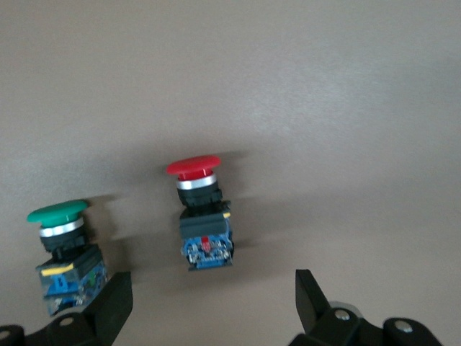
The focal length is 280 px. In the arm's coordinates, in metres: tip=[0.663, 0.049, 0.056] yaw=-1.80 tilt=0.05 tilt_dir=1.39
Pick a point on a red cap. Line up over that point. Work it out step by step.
Red cap: pixel (193, 166)
Where the gripper would land: (219, 251)
Error right in the image ≈ -0.016 m
Error up in the image ≈ 0.062 m
Image right, in the arm's axes = (cos(yaw), sin(yaw)) = (cos(-1.80), sin(-1.80)) = (-0.227, -0.974)
Image up, in the arm's axes = (-sin(yaw), cos(yaw)) = (0.974, -0.227)
Move = error right * image right + error up * image up = -0.016 * (-0.227, -0.974) + 0.062 * (0.974, -0.227) = (0.064, 0.002) m
Goal = tip + move = (0.663, 0.049) + (0.064, 0.002) = (0.727, 0.051) m
Length of the move = sqrt(0.064^2 + 0.002^2) = 0.064 m
Lined up before moving (within 0.02 m)? 0.064 >= 0.02, so no
